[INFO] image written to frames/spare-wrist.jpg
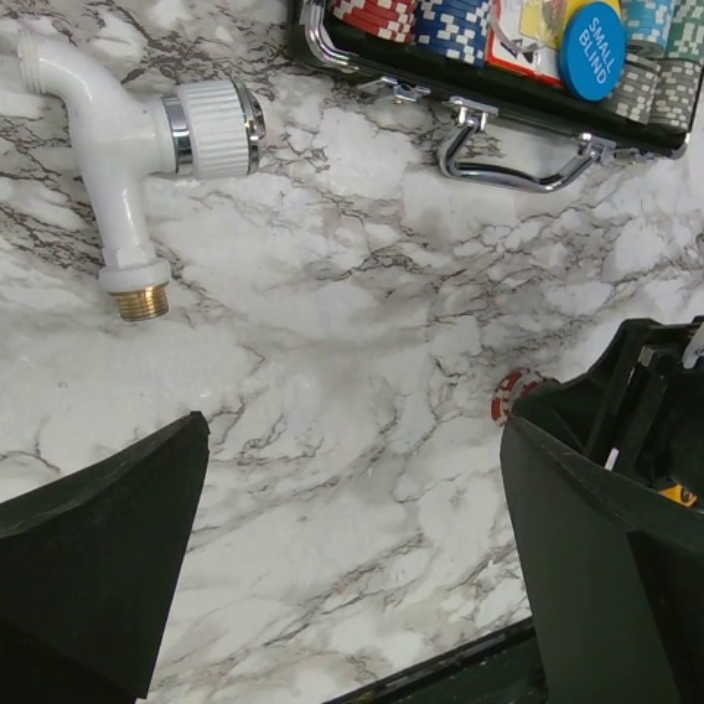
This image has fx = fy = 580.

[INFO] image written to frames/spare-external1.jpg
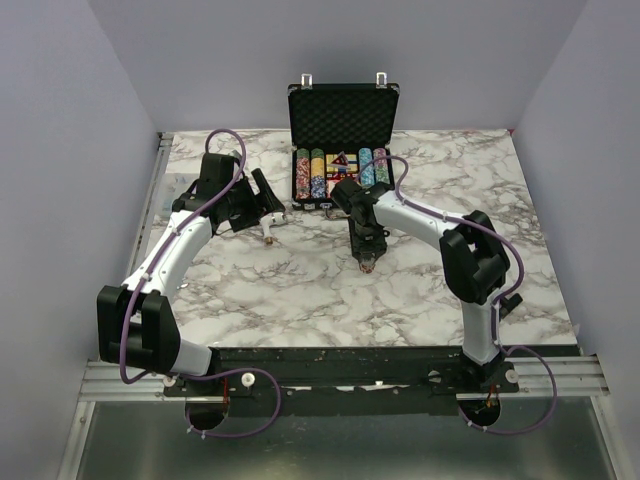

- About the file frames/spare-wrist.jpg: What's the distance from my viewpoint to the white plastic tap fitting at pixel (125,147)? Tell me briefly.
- 8.5 in or so.
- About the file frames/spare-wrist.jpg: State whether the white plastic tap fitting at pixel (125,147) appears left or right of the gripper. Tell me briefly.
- Left, no doubt.
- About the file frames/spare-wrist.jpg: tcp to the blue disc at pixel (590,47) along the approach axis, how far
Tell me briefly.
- 10.0 in or so.
